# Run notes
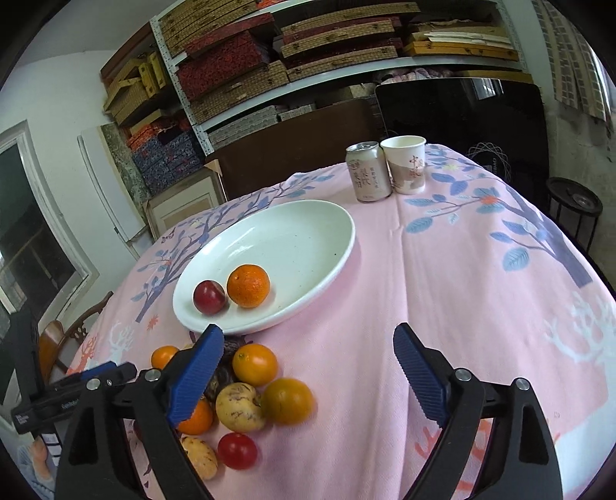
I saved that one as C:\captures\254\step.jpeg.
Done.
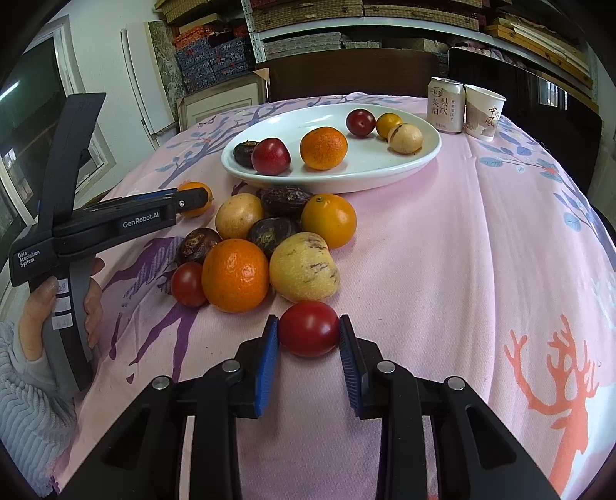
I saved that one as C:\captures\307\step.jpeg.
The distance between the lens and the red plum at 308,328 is 10.8 cm.
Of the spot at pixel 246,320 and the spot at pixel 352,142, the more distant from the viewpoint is the spot at pixel 352,142.
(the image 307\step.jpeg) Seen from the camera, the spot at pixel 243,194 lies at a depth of 18.4 cm.
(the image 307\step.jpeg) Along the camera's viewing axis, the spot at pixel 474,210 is 17.3 cm out.
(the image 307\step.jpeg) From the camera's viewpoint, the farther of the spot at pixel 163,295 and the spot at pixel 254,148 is the spot at pixel 254,148.
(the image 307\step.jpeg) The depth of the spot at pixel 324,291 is 12.6 cm.
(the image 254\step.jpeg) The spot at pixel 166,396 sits 6.0 cm from the camera.
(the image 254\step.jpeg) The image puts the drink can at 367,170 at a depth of 34.0 cm.
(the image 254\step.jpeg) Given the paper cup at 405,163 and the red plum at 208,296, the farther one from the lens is the paper cup.
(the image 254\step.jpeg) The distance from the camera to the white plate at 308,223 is 36.0 cm.
